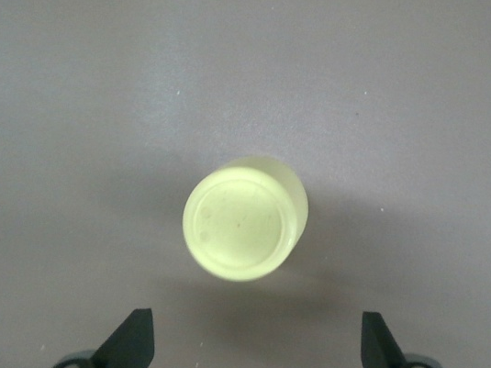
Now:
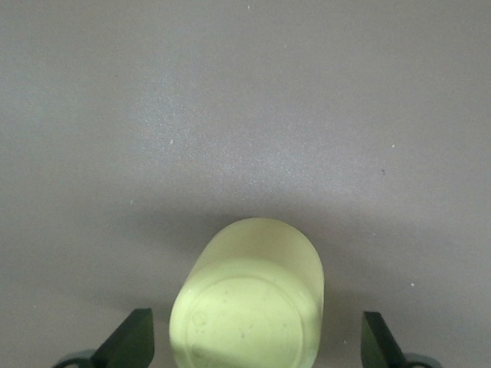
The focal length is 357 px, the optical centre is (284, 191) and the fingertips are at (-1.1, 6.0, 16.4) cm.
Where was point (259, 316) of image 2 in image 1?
[250, 210]
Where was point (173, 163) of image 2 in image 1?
[181, 111]
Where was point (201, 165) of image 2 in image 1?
[204, 112]
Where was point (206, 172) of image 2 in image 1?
[208, 119]
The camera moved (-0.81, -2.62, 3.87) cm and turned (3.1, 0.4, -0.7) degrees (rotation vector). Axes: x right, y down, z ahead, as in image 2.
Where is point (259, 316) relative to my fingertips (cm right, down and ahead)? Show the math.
Same point in image 1: (250, 210)
Lens distortion: small
With the camera's turn undone = (250, 210) rotated by (-3.1, -0.4, 0.7) degrees = (247, 229)
Parallax in y = 229 - 316 = -87 px
Pixels from centre = 229 - 191 = 38 px
Depth = (focal length · move down - pixels from centre · move ahead) / parallax = (357 · (-2.62) - 38 · 3.87) / (-87) = (-935.34 - 147.06) / (-87) = -1082.4 / (-87) = 12.4 cm
Right of the camera = (x - centre x) · depth / focal length = (259 - 284) · 12.4 / 357 = -0.9 cm
Down from the camera = (y - centre y) · depth / focal length = (316 - 191) · 12.4 / 357 = 4.3 cm
Offset = (right, down, depth) - fingertips = (-0.9, 4.3, 12.4) - (-1.1, 6.0, 16.4) = (0.2, -1.7, -4.0) cm
Would closing now pinch that exact spot? no
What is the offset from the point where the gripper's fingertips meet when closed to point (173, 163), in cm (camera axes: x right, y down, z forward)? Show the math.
Same point in image 1: (181, 111)
Lens distortion: small
With the camera's turn undone = (181, 111) rotated by (-3.1, -0.4, 0.7) degrees = (180, 130)
Parallax in y = 130 - 163 = -33 px
Pixels from centre = 130 - 191 = -61 px
Depth = (focal length · move down - pixels from centre · move ahead) / parallax = (357 · (-2.62) - (-61) · 3.87) / (-33) = (-935.34 - (-236.07)) / (-33) = -699.27 / (-33) = 21.2 cm
Right of the camera = (x - centre x) · depth / focal length = (173 - 284) · 21.2 / 357 = -6.6 cm
Down from the camera = (y - centre y) · depth / focal length = (163 - 191) · 21.2 / 357 = -1.7 cm
Offset = (right, down, depth) - fingertips = (-6.6, -1.7, 21.2) - (-1.1, 6.0, 16.4) = (-5.5, -7.7, 4.8) cm
Would closing now pinch that exact spot? no
